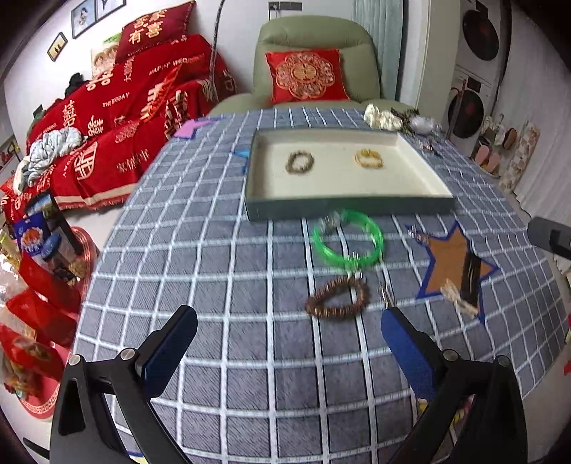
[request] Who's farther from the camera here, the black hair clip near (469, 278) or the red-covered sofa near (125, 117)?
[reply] I'd go with the red-covered sofa.
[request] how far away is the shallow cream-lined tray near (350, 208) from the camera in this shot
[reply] The shallow cream-lined tray near (350, 208) sits about 24.8 centimetres away.
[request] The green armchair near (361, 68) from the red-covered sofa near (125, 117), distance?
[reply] Close to 165.9 centimetres.
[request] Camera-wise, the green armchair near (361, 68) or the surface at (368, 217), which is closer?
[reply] The surface at (368, 217) is closer to the camera.
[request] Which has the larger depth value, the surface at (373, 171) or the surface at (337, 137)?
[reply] The surface at (337, 137) is further away.
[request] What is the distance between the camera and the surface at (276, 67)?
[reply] The surface at (276, 67) sits about 90.5 centimetres away.
